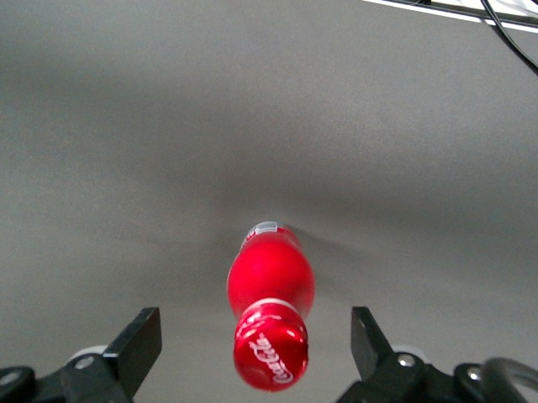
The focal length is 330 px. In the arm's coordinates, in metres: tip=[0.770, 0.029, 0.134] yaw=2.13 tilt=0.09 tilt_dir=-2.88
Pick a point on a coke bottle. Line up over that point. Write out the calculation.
Coke bottle: pixel (271, 315)
Spot straight below the gripper: (252, 313)
Error right in the image ≈ 0.009 m
Error up in the image ≈ 0.011 m
Image right, in the arm's axes = (cos(yaw), sin(yaw)) = (cos(2.13), sin(2.13)) = (-0.531, 0.848)
Image up, in the arm's axes = (-sin(yaw), cos(yaw)) = (-0.848, -0.531)
Move = error right * image right + error up * image up = 0.009 * (-0.531, 0.848) + 0.011 * (-0.848, -0.531) = (-0.014, 0.002) m
New position = tip + move = (0.770, 0.029) + (-0.014, 0.002) = (0.756, 0.031) m
Distance to move = sqrt((-0.014)^2 + 0.002^2) = 0.014 m
Lined up before the move (within 0.02 m)? 0.014 < 0.02, so yes
